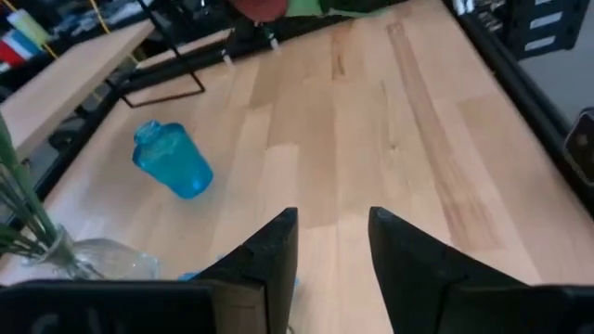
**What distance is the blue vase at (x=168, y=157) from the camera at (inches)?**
13.5 in.

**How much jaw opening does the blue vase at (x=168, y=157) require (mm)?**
64 mm.

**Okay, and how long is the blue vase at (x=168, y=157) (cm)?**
10.7 cm.

